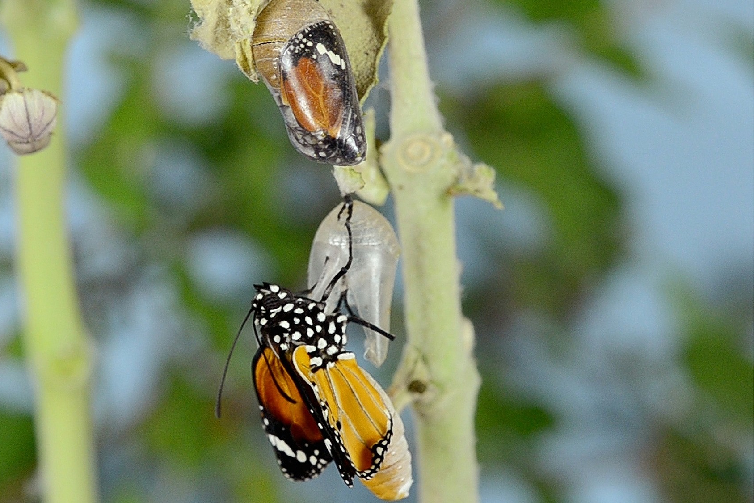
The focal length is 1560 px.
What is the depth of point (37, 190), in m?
0.20
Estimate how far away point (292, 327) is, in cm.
17.0
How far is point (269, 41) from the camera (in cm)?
14.3
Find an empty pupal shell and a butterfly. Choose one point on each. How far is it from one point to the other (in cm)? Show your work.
Empty pupal shell: pixel (360, 270), depth ≈ 16.2 cm
Butterfly: pixel (322, 393), depth ≈ 15.9 cm
Offset across the image ≈ 1.3 cm
Depth offset = 16.2 - 15.9 = 0.3 cm
Total distance = √(offset across the image² + depth offset²) = √(1.3² + 0.3²) = 1.3 cm
